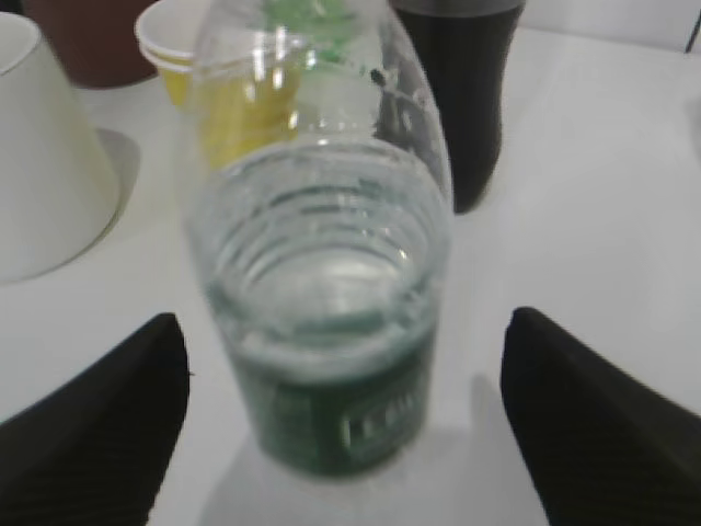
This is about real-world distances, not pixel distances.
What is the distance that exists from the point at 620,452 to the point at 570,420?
0.62 inches

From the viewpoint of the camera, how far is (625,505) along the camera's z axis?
7.4 centimetres

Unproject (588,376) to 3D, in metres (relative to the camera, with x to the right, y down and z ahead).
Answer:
(0.039, 0.022, 0.090)

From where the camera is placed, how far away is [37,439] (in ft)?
0.24

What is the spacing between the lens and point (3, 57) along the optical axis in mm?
244

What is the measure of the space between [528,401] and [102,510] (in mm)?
78

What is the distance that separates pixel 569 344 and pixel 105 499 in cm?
8.4

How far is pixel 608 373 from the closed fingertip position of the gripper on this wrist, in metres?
0.05

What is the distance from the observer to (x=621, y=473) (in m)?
0.08

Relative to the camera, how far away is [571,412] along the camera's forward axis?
3.59 inches

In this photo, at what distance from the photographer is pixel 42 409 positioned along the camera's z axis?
0.267 feet

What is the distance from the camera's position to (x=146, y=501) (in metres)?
0.10

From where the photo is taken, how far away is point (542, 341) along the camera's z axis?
0.336ft

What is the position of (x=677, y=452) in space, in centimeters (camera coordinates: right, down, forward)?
(4.1, 2.7, 6.9)

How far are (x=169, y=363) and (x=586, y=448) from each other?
0.08 m

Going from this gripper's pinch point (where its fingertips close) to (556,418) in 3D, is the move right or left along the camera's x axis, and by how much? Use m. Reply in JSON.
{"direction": "right", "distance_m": 0.037}

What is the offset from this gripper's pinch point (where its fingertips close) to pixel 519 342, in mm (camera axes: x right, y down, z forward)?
(36, -5, -10)

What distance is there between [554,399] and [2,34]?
268 millimetres

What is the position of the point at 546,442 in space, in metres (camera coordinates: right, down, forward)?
(0.036, 0.037, 0.101)

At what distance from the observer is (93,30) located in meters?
0.36
